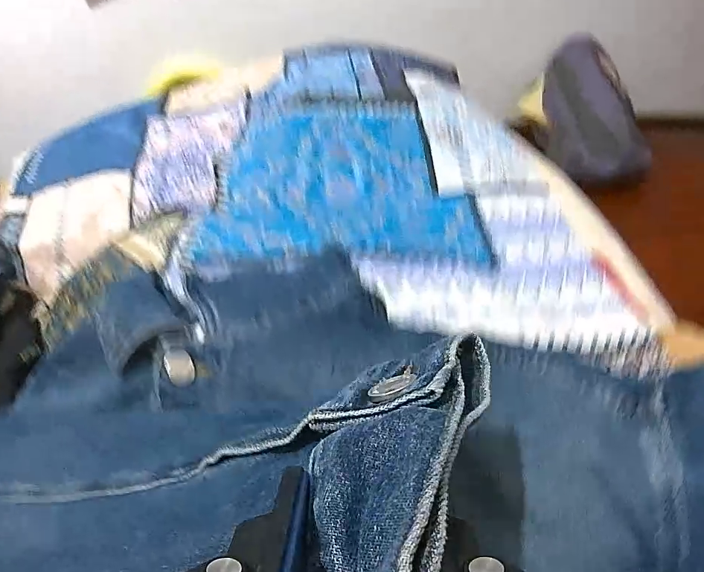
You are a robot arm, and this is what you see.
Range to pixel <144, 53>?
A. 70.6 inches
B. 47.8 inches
B
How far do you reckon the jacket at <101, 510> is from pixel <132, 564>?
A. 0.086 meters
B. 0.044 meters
B
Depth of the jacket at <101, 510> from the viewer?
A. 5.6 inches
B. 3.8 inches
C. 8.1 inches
C
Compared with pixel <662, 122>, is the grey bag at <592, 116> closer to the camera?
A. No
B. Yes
B
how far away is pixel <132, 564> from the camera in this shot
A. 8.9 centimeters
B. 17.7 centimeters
B
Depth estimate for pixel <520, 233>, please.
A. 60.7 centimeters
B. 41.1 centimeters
B
